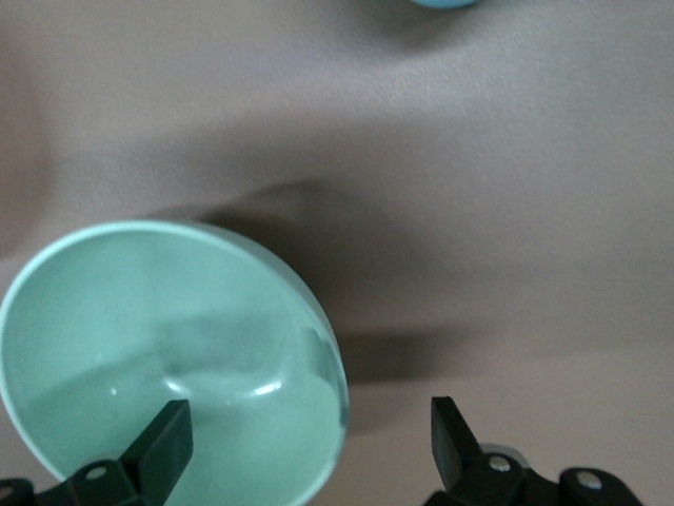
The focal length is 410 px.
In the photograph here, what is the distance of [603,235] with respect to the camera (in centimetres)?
17.3

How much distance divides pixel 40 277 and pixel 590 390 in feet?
0.804

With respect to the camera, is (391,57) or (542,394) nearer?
(391,57)

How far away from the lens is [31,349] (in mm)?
163

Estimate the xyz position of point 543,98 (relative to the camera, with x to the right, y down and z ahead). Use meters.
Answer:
(0.081, -0.062, 0.159)

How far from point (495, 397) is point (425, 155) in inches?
4.88

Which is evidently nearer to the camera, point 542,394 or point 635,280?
point 635,280

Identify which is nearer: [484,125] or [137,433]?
[484,125]

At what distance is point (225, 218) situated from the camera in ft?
0.613

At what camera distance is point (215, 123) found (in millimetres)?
173

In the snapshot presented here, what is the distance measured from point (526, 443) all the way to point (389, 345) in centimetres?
9.0

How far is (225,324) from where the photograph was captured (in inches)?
7.76

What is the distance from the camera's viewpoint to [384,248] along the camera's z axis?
0.184 m

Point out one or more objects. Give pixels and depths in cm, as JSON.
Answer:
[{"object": "green bowl", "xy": [158, 327], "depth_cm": 19.9}]

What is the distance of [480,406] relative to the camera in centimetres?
20.4

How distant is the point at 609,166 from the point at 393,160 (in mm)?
88

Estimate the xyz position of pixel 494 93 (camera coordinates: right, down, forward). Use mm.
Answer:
(61, -64, 160)

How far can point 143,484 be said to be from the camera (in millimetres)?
113
